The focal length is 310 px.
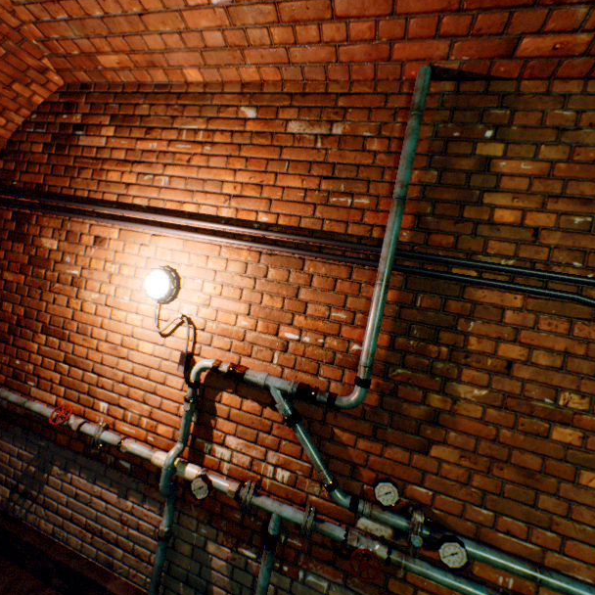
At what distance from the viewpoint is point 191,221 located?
7.40 ft

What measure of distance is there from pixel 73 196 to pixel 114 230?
549 mm

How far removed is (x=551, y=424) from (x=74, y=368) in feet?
10.8

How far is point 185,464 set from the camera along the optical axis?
2.15 meters

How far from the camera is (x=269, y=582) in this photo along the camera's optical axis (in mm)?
2041

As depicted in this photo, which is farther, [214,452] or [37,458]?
[37,458]

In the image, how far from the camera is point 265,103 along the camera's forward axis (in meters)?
2.18

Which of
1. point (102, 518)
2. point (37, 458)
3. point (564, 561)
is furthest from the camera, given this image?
point (37, 458)

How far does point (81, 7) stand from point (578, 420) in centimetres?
379

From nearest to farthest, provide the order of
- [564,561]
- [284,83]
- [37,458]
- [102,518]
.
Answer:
[564,561]
[284,83]
[102,518]
[37,458]

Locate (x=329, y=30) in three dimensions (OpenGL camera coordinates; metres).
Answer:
(0.18, 1.50, -1.75)

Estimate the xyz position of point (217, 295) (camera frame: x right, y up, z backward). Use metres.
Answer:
(-0.57, 0.02, -2.22)

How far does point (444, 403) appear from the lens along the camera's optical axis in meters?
1.81

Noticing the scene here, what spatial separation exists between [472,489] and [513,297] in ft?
3.55

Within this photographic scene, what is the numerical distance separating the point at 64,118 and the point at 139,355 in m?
2.20

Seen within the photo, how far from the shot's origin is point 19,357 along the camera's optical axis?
8.93ft

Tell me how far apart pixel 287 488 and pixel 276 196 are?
1933 millimetres

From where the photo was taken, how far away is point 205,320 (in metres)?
2.24

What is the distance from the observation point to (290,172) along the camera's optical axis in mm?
2114

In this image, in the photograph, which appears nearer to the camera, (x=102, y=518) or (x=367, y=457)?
(x=367, y=457)

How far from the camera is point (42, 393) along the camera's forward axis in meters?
2.63

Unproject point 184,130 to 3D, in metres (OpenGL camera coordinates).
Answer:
(-0.86, 1.27, -2.36)

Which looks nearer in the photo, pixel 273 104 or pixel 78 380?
pixel 273 104
